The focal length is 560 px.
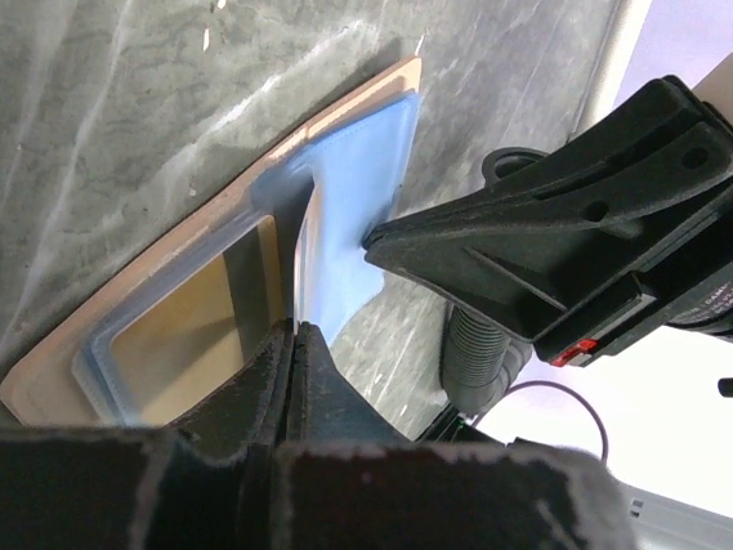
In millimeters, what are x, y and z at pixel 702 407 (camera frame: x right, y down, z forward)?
(450, 178, 783)

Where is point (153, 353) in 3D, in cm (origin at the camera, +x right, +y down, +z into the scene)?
(-5.2, 1.9, 13.2)

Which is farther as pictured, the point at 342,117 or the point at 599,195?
the point at 599,195

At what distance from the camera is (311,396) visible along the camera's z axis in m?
0.093

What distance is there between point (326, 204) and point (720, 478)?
83.5 cm

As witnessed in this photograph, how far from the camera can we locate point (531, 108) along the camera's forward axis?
0.406 meters

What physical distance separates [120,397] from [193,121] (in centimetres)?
6.7

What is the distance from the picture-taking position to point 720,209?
191mm

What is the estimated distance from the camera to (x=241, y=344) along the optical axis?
0.542 ft

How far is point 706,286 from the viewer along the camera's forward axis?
20.4cm

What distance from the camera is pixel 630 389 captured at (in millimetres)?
820

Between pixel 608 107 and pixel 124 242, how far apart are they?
577mm

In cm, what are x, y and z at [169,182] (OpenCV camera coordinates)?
(-4.5, -2.1, 12.5)

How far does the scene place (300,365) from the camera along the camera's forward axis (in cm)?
10.8

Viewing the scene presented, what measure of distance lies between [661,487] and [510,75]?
0.730 m

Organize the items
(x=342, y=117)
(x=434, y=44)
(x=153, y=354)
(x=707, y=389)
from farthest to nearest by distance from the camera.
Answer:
(x=707, y=389), (x=434, y=44), (x=342, y=117), (x=153, y=354)

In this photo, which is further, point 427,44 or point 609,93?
point 609,93

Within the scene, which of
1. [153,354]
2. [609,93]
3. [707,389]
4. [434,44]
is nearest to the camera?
[153,354]

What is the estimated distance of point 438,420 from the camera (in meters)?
0.601

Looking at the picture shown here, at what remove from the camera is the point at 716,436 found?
78.1 cm

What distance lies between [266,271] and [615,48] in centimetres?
51.7

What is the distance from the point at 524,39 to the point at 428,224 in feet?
0.580

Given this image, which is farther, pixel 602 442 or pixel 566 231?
pixel 602 442
